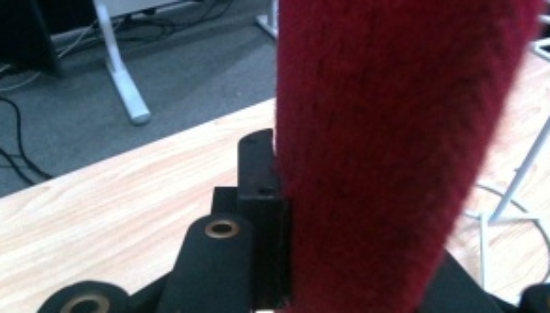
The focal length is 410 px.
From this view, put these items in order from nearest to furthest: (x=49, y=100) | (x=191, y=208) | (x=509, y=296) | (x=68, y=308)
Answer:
1. (x=68, y=308)
2. (x=509, y=296)
3. (x=191, y=208)
4. (x=49, y=100)

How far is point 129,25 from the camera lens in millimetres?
1963

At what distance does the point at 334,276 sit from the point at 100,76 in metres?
1.789

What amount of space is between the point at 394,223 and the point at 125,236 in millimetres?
357

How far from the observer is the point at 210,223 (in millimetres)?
78

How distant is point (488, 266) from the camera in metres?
0.354

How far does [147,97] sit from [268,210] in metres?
1.562

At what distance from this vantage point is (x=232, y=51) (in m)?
1.796

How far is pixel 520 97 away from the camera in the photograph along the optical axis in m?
0.537

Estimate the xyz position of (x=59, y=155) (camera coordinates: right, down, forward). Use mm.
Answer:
(-722, -3, 1312)

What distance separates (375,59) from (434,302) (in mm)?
38

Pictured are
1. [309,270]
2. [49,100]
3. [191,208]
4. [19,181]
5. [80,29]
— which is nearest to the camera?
[309,270]

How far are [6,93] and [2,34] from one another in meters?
0.256

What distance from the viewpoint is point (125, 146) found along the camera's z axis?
134.5cm

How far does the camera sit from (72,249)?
361 millimetres

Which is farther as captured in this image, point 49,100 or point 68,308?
point 49,100

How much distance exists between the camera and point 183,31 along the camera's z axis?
1.938 m

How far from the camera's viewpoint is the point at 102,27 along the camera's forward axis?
1.482 meters

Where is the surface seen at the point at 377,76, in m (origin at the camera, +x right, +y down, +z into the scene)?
(0.013, -0.010, 0.051)

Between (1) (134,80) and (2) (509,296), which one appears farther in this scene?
(1) (134,80)

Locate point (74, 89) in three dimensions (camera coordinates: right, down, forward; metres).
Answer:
(-0.814, -0.271, 1.591)

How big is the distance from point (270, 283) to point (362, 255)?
0.096ft

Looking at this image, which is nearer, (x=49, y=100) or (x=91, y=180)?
(x=91, y=180)
